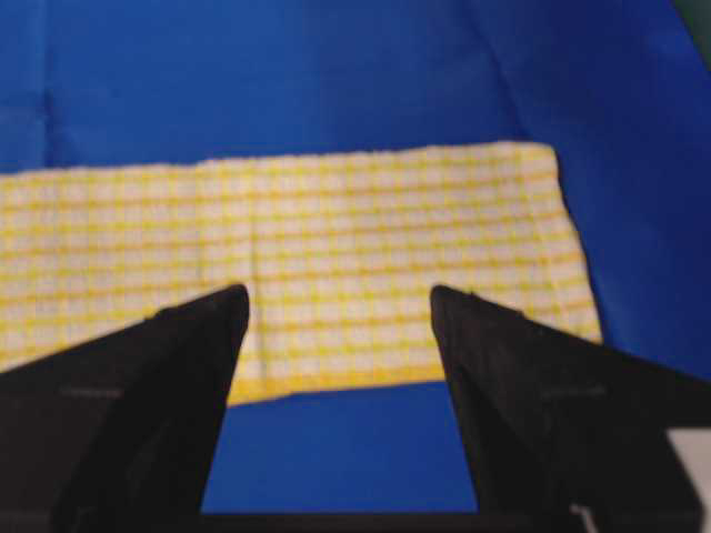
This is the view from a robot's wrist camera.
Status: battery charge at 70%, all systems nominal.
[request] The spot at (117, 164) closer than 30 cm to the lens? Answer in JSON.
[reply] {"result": false}
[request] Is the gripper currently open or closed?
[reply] The gripper is open.
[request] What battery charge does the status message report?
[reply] 70%
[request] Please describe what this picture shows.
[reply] The picture shows a pale cloth with a yellow and orange checked pattern lying on a blue surface, with two dark gripper fingers in the foreground.
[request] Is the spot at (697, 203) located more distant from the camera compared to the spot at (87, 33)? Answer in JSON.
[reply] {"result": false}
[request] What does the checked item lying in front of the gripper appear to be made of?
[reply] It appears to be made of woven fabric.
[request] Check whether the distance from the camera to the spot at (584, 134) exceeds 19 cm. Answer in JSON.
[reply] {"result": true}
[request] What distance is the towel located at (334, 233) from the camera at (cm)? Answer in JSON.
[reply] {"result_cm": 38.7}
